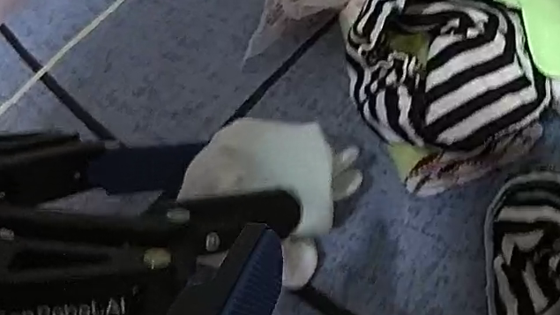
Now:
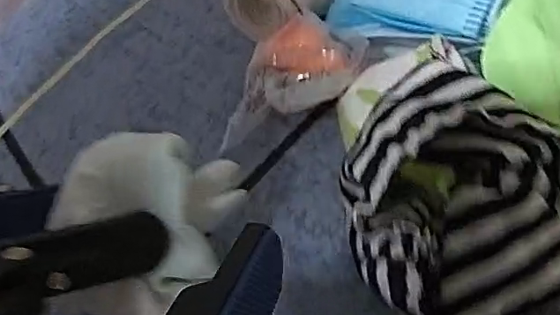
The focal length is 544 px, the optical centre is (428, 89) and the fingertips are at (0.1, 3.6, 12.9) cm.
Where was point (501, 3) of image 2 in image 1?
out of view
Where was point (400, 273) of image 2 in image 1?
[394, 97]
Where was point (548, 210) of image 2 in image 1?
[506, 56]
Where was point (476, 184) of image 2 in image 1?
[448, 35]
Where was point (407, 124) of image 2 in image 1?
out of view
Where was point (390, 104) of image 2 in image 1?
out of view
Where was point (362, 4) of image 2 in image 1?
out of view
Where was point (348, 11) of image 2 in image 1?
out of view
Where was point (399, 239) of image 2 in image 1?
[392, 67]
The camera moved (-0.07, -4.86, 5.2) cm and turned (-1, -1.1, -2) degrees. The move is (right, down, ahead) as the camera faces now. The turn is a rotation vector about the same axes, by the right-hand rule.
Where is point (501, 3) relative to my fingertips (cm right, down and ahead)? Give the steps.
Match in image 1: out of view, so can't triangulate
Estimated depth ≈ 21.5 cm
Right of the camera = (x − centre x) × depth ÷ focal length = (501 − 428) × 21.5 ÷ 544 = 2.9 cm
Down from the camera = (y − centre y) × depth ÷ focal length = (3 − 89) × 21.5 ÷ 544 = -3.4 cm
Offset = (right, down, depth) − fingertips = (2.9, -3.4, 21.5) − (0.1, 3.6, 12.9) = (2.8, -7.0, 8.6) cm
Would closing now pinch that exact spot? no
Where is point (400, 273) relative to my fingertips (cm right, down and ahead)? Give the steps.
Match in image 1: (394, 97)
Lens distortion: small
Without the rotation = (394, 97) rotated by (1, 1.1, 2) degrees = (404, 86)
Parallax in y = 86 − 273 = -187 px
Pixels from centre = 86 − 89 = -3 px
Depth = (focal length × move down − pixels from centre × move ahead) ÷ parallax = (544 × (-4.86) − (-3) × 5.2) ÷ (-187) = (-2643.84 − (-15.6)) ÷ (-187) = -2628.24 ÷ (-187) = 14.1 cm
Right of the camera ≈ -0.7 cm
Down from the camera ≈ 4.9 cm
Offset = (right, down, depth) − fingertips = (-0.7, 4.9, 14.1) − (0.1, 3.6, 12.9) = (-0.8, 1.3, 1.2) cm
Would closing now pinch that exact spot? maybe
